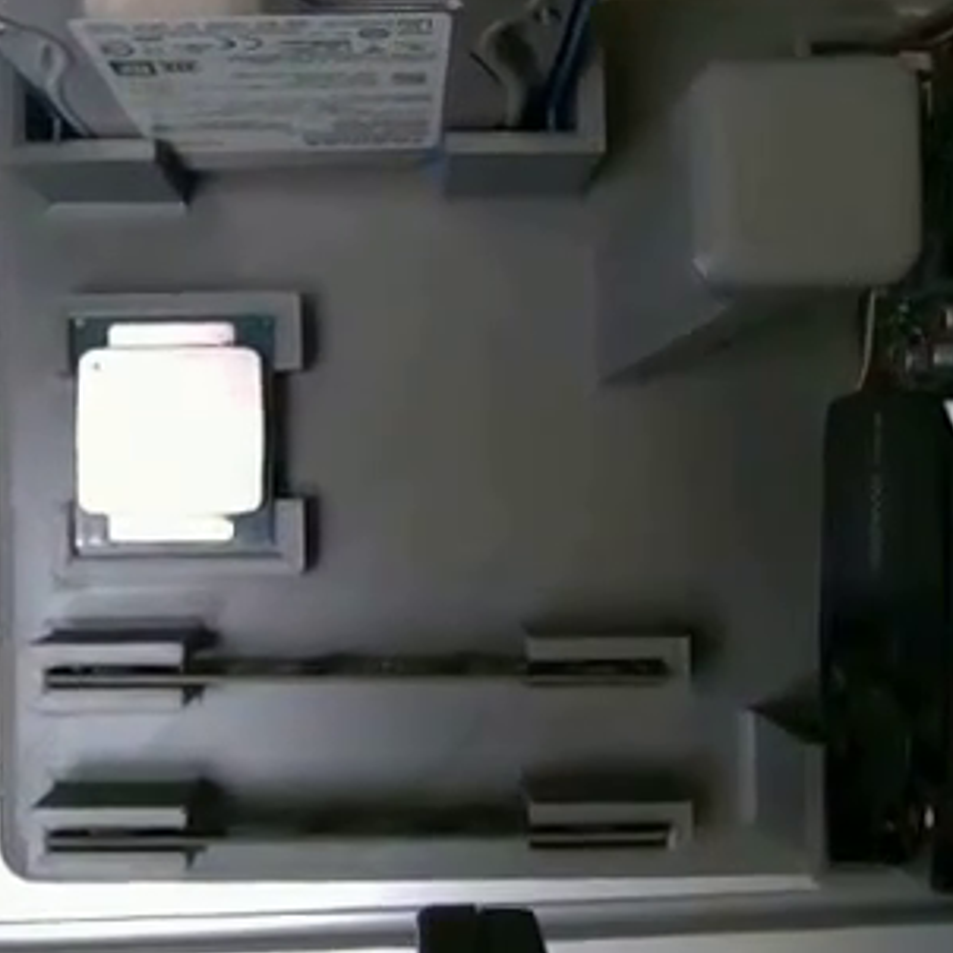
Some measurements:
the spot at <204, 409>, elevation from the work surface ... 0.9 inches.
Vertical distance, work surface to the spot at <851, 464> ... 1.9 inches.
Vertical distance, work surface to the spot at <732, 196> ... 5.7 inches.
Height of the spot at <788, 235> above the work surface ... 5.7 inches.
